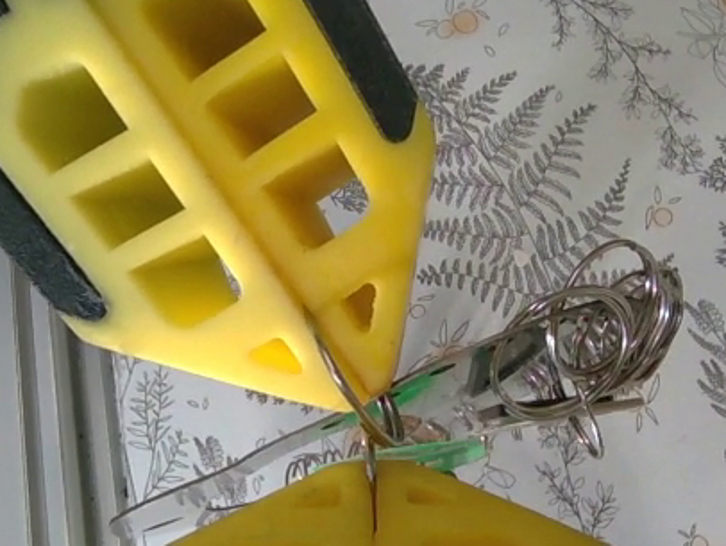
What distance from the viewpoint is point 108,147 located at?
3.10 inches

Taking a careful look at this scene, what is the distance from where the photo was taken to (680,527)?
0.247m

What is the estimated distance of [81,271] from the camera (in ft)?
0.278

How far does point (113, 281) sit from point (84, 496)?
25.3 centimetres

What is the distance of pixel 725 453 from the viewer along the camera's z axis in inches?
9.85

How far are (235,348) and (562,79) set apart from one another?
25.4cm

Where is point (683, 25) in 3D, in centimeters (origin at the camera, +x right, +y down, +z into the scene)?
(13.9, -10.7, 29.5)

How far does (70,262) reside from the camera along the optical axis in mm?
84

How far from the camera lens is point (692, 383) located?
0.846 ft

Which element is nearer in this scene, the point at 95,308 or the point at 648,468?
the point at 95,308

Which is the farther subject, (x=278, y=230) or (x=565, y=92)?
(x=565, y=92)

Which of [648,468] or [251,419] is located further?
[251,419]

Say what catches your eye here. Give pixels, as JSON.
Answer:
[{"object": "keyring", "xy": [356, 401]}, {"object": "keys", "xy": [431, 378]}]

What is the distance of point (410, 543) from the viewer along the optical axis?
0.071 meters

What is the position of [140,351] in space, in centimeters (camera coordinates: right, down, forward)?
(-2.8, 1.0, 8.8)

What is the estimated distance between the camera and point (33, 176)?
0.080 m

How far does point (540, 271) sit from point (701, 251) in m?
0.062
